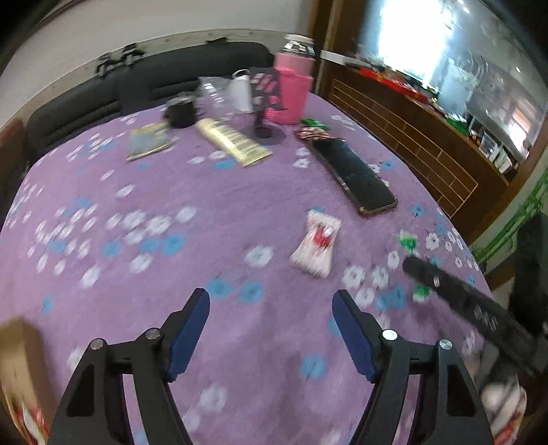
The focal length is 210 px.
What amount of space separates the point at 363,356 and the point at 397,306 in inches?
5.83

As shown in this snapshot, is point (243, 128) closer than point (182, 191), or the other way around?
point (182, 191)

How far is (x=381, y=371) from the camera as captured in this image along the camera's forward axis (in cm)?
5.7

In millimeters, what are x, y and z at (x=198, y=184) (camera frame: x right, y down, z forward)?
(-92, -66, 249)

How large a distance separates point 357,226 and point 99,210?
1.091ft

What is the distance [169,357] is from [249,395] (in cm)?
10.6

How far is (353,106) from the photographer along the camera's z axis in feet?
2.902

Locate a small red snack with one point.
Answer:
[313, 132]

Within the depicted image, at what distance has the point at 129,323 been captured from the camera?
5.76 inches

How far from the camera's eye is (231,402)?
4.89 inches

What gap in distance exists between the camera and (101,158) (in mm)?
275

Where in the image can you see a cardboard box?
(21, 370)

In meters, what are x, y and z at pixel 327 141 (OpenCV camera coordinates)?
(0.093, -0.156, 0.314)

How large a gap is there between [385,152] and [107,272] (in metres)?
0.465

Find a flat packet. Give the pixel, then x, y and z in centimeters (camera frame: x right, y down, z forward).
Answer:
[149, 142], at (-21.1, -16.3, 29.6)

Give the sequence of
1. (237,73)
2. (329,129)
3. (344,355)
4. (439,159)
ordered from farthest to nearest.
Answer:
(237,73), (439,159), (329,129), (344,355)

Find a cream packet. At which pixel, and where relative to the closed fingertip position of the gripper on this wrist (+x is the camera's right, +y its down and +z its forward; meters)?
(233,140), offset (-0.055, -0.176, 0.155)

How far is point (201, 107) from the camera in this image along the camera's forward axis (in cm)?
35.6

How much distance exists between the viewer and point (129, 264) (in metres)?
0.178

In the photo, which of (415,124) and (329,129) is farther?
(415,124)

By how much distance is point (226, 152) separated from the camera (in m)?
0.295
